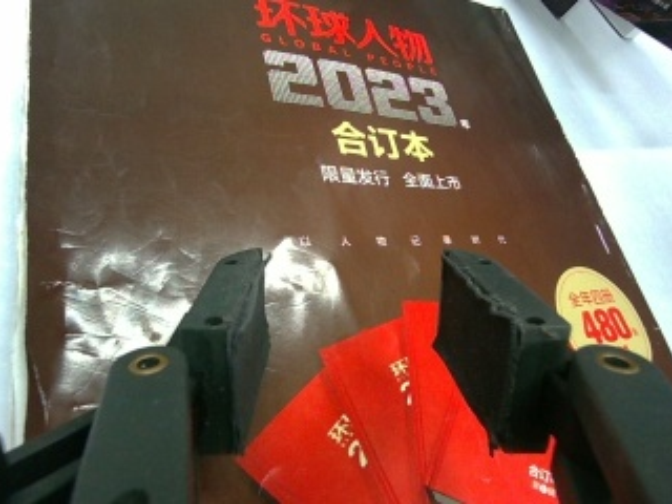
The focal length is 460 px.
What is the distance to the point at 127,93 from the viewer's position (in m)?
0.121

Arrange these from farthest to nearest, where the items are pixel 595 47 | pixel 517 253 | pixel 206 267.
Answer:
pixel 595 47 > pixel 517 253 > pixel 206 267

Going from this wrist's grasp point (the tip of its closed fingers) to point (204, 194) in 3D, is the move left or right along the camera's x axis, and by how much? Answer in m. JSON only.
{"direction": "left", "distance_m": 0.039}

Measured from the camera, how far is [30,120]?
10.5 cm

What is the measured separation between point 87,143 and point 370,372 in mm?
92

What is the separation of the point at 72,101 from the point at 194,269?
54 millimetres

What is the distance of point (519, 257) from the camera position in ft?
0.545

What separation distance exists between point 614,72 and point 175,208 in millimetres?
291

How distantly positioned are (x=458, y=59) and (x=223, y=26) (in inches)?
4.29

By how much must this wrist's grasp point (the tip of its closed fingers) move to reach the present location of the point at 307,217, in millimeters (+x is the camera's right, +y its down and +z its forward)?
(-13, -18, 18)

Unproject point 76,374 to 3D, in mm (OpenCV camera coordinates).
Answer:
(-52, 24, 88)

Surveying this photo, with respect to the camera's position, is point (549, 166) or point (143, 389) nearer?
point (143, 389)

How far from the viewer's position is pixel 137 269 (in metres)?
0.103

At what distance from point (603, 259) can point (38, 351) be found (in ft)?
0.641

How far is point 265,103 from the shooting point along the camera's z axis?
143 mm

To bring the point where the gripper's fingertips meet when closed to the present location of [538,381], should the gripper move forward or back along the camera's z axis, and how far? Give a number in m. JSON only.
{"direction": "back", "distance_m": 0.042}

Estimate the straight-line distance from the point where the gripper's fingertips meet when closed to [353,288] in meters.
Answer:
0.015

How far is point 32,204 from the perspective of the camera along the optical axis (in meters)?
0.097

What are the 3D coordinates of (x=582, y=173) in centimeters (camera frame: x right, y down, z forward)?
(11.2, -3.6, 21.2)

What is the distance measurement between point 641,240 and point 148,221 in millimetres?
213

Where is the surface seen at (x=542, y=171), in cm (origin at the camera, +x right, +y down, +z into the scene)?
(8.8, -3.4, 19.7)

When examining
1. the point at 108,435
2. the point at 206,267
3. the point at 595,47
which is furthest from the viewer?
the point at 595,47

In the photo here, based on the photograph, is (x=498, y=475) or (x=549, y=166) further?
(x=549, y=166)

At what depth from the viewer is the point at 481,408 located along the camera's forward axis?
0.082 m

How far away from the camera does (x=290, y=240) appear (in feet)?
0.412

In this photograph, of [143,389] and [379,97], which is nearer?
[143,389]

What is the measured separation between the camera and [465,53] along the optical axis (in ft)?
0.691
